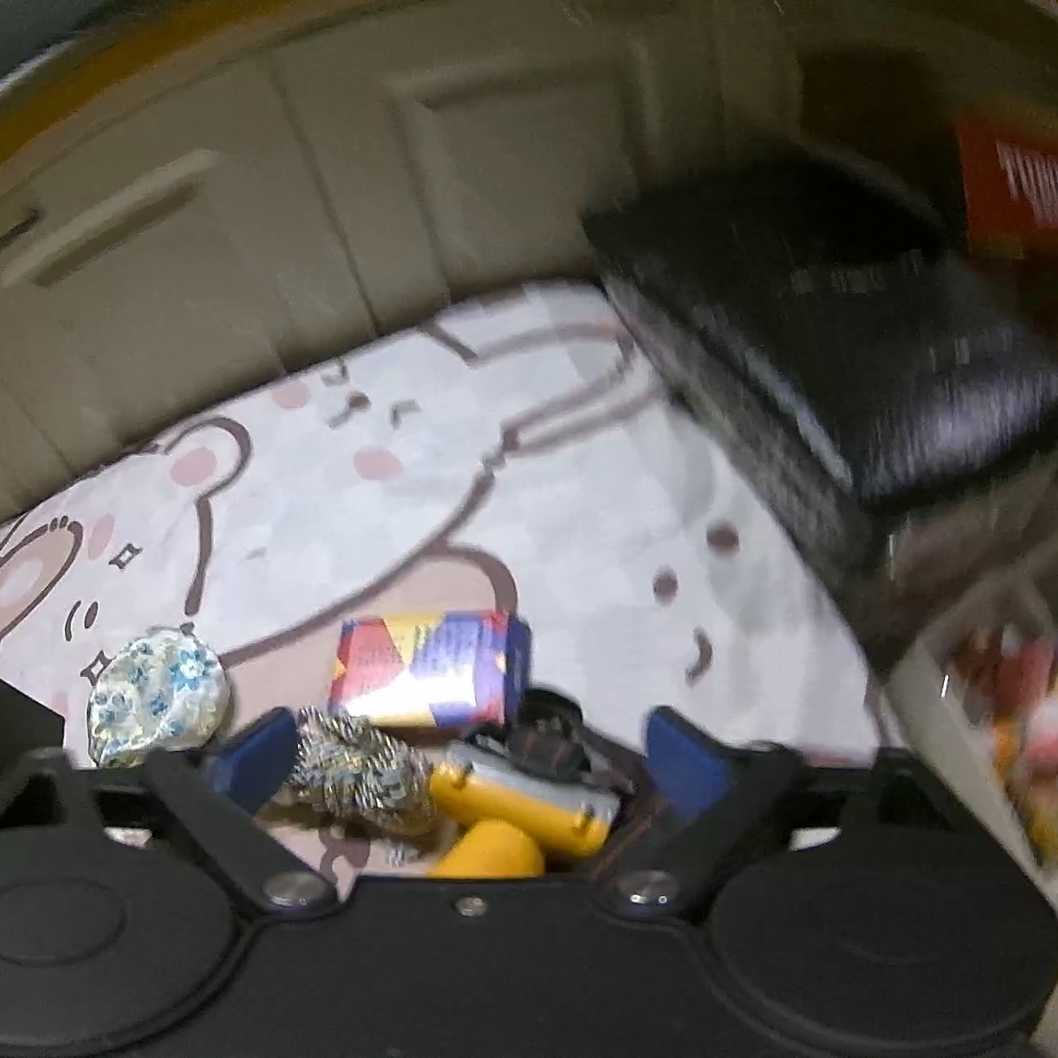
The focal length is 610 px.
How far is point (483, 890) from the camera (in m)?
0.057
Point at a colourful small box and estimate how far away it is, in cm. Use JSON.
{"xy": [430, 670], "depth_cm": 27.9}
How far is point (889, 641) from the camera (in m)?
0.318
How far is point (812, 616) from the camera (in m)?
0.270
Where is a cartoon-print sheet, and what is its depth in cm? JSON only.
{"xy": [503, 453], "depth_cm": 38.0}
